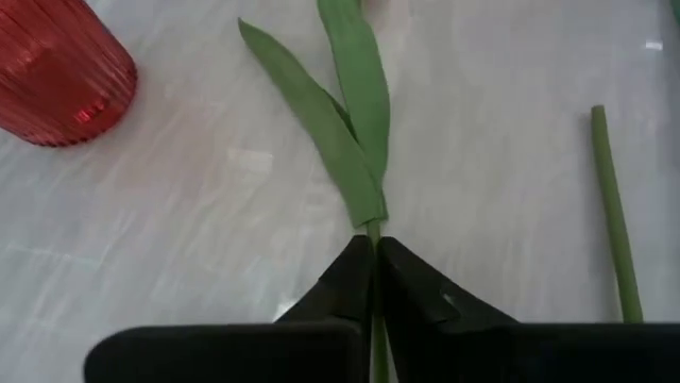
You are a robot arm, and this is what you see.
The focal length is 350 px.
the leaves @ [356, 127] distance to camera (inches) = 4.9
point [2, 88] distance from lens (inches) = 4.0
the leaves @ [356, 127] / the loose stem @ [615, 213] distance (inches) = 3.5
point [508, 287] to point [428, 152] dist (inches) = 2.0
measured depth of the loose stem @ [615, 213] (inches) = 4.3
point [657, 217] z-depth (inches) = 4.4
